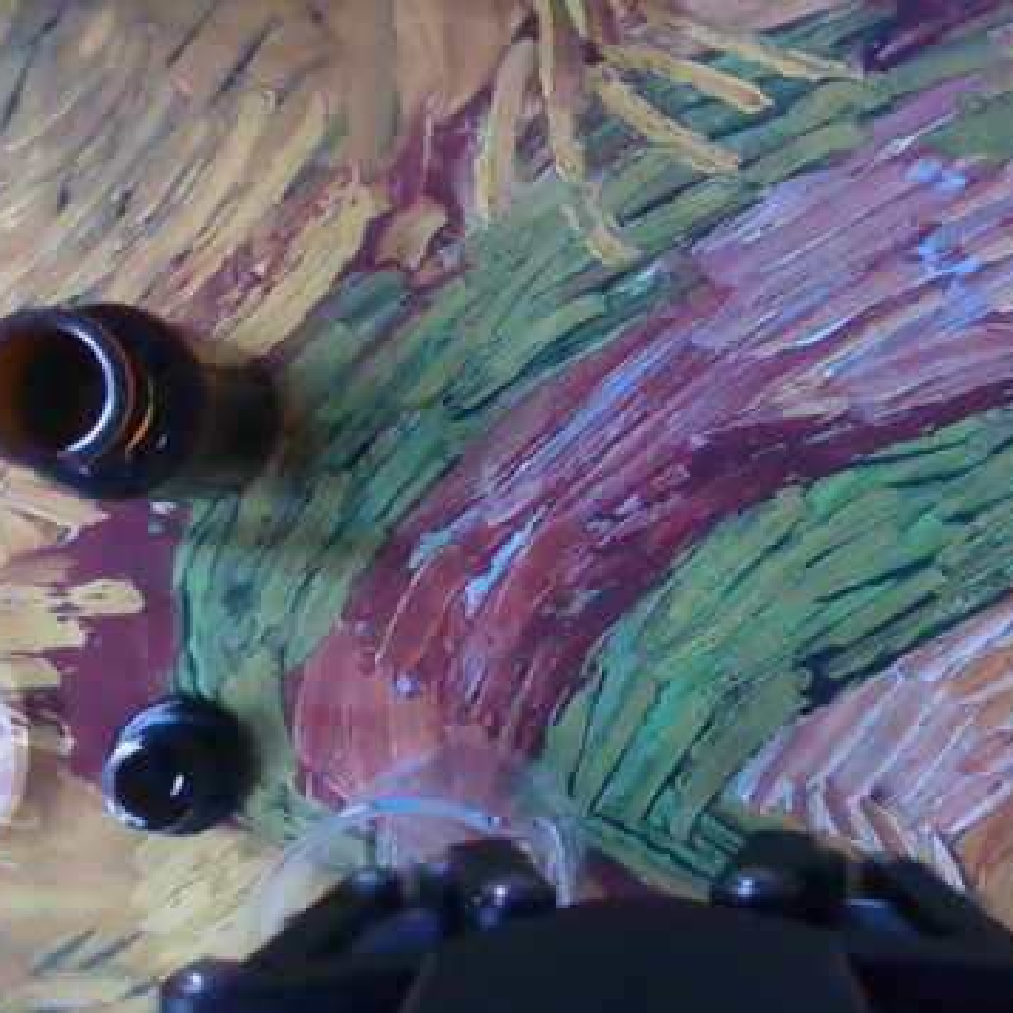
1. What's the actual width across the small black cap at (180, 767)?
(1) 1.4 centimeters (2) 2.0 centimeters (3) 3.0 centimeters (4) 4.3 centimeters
4
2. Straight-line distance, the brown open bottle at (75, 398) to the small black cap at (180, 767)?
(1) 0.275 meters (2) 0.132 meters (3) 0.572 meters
2
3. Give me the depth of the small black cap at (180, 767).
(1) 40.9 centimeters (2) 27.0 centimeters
1
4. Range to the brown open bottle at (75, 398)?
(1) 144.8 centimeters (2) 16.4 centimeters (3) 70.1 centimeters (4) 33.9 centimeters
4
